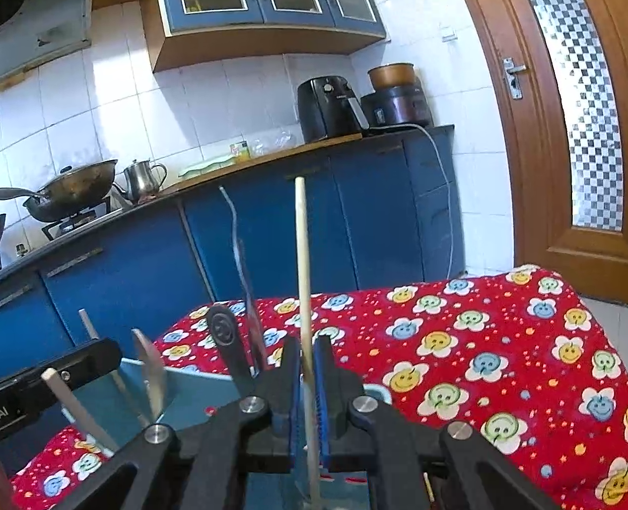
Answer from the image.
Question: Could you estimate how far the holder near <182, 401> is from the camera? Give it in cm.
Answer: about 16 cm

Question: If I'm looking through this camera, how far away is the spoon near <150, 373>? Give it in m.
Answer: about 0.14 m

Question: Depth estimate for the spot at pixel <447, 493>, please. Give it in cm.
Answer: about 5 cm

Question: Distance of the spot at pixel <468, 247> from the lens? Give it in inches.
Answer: about 58 in

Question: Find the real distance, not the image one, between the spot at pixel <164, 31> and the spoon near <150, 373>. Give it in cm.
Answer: about 107 cm

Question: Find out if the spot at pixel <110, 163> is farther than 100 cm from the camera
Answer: nope

